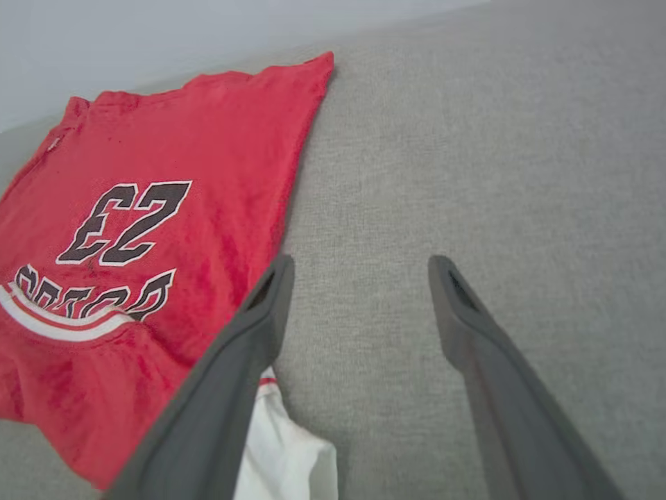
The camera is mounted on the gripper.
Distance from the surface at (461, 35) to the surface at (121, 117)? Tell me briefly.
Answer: 36.9 cm
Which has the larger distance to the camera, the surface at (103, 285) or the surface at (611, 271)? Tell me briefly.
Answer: The surface at (103, 285).
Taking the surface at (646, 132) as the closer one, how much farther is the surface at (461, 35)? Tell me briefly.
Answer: My estimate is 10.1 cm.
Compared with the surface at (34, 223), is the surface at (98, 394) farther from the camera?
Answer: No
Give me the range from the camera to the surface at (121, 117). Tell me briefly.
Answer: It's about 38.5 cm away.
